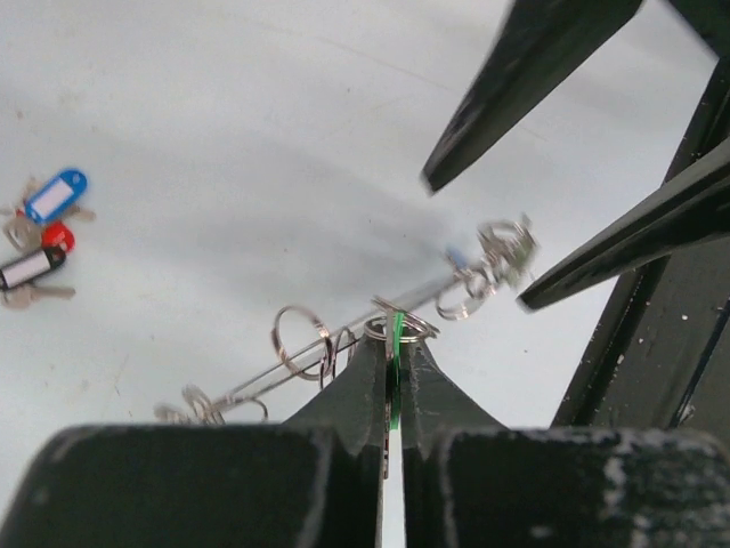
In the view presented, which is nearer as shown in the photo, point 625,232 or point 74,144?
point 625,232

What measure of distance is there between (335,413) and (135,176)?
1.140 feet

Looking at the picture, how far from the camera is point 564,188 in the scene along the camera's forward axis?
0.359 m

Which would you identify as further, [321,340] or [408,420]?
[321,340]

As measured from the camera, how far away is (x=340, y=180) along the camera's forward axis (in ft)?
1.202

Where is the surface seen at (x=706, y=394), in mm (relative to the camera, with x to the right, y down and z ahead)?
(258, 91, 349)

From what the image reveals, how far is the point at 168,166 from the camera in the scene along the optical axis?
0.373 metres

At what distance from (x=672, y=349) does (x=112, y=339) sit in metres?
0.419

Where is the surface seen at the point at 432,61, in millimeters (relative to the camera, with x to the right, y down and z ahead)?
(51, -158, 362)

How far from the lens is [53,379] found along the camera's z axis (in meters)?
0.379

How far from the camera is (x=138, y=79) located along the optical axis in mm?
373

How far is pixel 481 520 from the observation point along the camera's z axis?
3.0 cm

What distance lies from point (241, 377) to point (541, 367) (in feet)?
0.738

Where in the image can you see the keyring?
(295, 367)

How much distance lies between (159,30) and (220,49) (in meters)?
0.047

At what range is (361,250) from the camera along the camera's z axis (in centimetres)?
36.6

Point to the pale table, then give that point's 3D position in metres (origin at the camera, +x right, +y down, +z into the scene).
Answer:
(200, 137), at (-0.121, -0.101, 0.371)

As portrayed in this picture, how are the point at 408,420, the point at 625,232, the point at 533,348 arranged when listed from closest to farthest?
the point at 408,420 → the point at 625,232 → the point at 533,348

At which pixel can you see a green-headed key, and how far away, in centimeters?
[396,377], 10.3 centimeters

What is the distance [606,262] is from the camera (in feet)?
0.348
